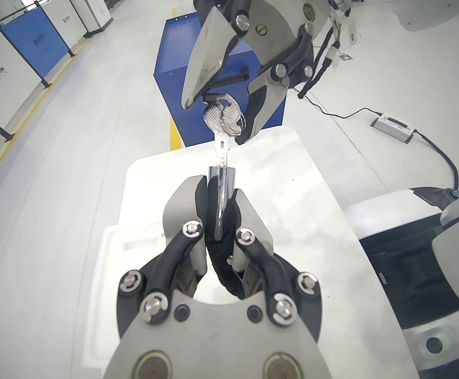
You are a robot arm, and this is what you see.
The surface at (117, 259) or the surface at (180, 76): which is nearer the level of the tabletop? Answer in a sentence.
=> The surface at (117, 259) is lower.
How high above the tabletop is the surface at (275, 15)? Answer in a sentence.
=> It's 38.4 cm up.
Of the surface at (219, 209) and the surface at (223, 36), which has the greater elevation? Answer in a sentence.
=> The surface at (223, 36) is higher.
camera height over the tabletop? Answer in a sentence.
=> The camera is at 41.8 cm.
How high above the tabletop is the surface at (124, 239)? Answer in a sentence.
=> Its height is 3.6 cm.
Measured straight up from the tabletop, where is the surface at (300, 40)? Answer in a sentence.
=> Its height is 36.9 cm.
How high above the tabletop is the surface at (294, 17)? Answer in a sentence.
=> It's 38.2 cm up.
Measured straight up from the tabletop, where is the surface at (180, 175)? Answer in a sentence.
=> It's 0.0 cm up.
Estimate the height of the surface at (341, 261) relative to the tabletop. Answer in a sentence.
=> It's 0.0 cm up.
